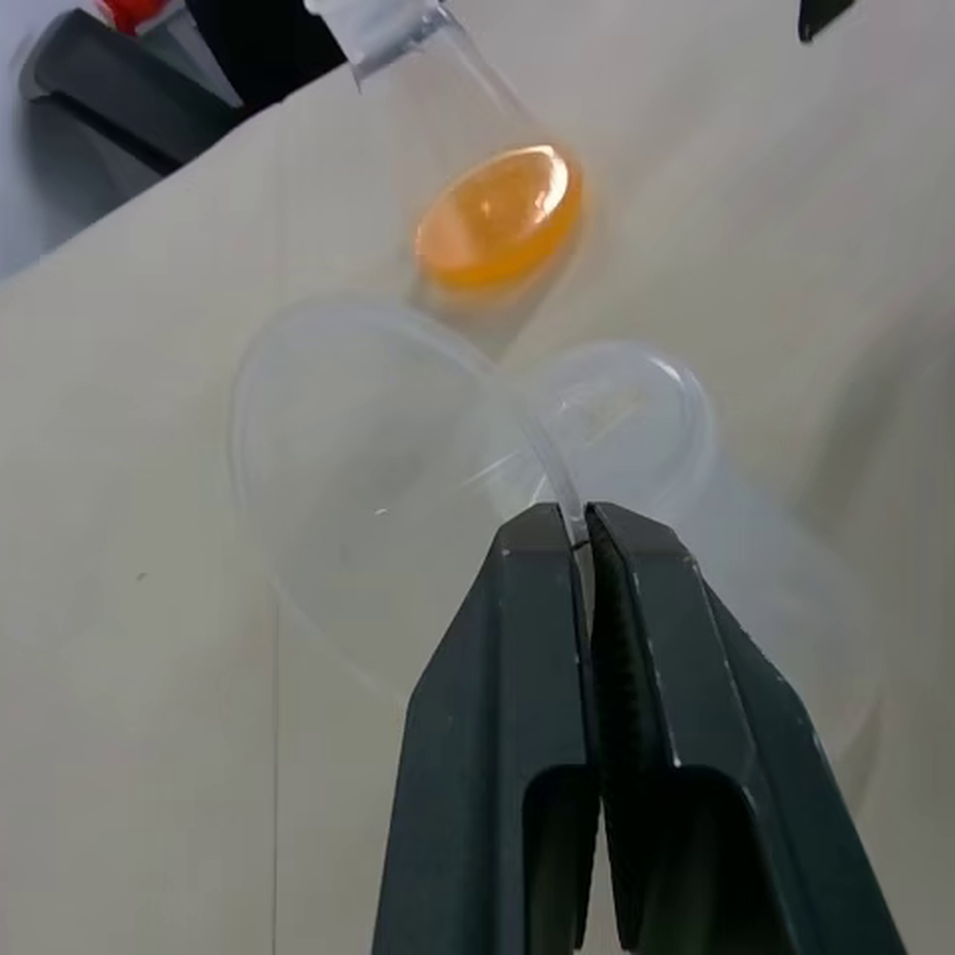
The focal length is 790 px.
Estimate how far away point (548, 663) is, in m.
0.063
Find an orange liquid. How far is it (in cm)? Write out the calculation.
Position in the image: (502, 219)
Endpoints: (426, 271), (580, 169)
Size in pixels = sqrt((580 - 426)**2 + (271 - 169)**2) = 185 px
Actual size ~ 9.7 cm
Distance from the camera = focal length * actual size / size in pixels = 790 * 9.7 / 185 = 41.4 cm
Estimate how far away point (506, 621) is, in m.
0.067
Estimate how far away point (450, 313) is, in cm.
42.1
